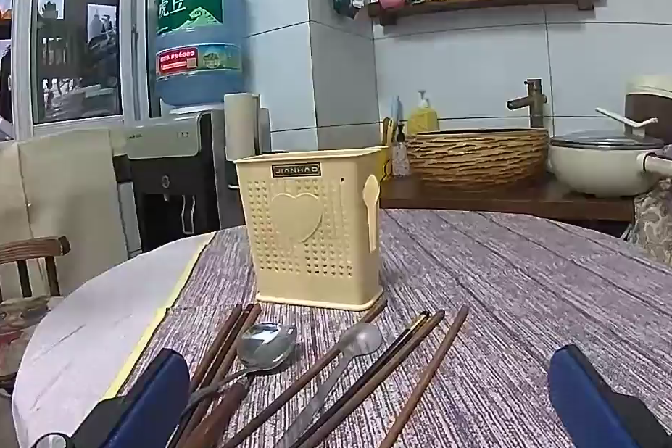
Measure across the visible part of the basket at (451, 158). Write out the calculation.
True size ≈ 12.9 cm
Opposite edges: (477, 130), (479, 186)
Size in the image = √((479 − 477)² + (186 − 130)²) = 56 px
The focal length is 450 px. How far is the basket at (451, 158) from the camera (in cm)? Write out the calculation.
Distance = focal length × true size ÷ size in the image = 450 × 12.9 ÷ 56 = 103.7 cm
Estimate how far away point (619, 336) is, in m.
0.328
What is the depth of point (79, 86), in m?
1.056
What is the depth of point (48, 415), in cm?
24.9
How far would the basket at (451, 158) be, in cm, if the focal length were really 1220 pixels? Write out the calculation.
Distance = focal length × true size ÷ size in the image = 1220 × 12.9 ÷ 56 = 281.0 cm
